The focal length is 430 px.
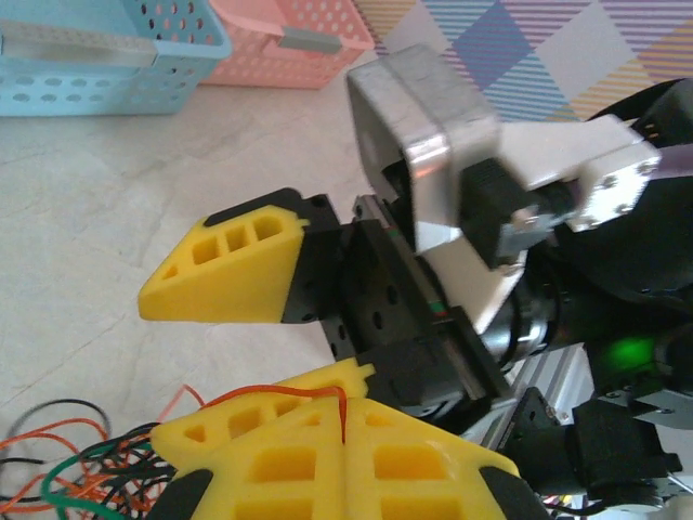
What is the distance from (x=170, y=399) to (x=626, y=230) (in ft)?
0.83

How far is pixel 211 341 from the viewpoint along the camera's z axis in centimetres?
29.3

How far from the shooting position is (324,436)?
73mm

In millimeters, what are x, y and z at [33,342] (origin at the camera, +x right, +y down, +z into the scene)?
(-168, 44, 229)

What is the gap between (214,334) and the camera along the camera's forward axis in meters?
0.30

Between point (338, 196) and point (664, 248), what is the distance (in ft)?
1.09

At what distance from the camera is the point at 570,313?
17.2 cm

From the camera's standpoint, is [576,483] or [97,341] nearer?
[97,341]

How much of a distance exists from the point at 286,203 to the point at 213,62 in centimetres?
19.9

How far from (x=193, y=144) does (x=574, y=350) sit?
0.60 m

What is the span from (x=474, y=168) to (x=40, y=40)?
235 millimetres

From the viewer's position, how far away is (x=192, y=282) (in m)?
0.15

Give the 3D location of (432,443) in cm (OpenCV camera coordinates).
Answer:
(1.5, 3.0, 7.0)

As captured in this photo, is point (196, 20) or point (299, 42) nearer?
point (196, 20)

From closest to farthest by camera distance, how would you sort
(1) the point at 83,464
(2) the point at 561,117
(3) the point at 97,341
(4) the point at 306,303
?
1. (4) the point at 306,303
2. (1) the point at 83,464
3. (3) the point at 97,341
4. (2) the point at 561,117

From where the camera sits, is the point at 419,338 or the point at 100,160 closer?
the point at 419,338

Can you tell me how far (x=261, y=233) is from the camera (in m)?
0.16

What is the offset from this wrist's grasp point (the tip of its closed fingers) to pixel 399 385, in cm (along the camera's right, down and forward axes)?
(1.5, -0.1, 2.5)

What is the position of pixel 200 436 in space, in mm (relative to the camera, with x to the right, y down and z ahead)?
(-39, 48, 117)

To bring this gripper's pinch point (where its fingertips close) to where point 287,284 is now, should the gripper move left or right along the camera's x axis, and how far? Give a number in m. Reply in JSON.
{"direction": "left", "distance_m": 0.022}

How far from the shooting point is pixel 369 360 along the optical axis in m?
0.12

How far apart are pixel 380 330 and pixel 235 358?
0.18 m

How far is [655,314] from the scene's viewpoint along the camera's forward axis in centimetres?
18.3

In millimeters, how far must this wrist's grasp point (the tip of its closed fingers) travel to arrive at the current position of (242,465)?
32

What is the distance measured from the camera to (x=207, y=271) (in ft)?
0.48

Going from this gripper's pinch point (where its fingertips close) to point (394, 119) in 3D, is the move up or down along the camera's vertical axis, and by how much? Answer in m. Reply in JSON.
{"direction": "up", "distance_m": 0.067}

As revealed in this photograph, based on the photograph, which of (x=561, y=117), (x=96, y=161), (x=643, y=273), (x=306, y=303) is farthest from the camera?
(x=561, y=117)
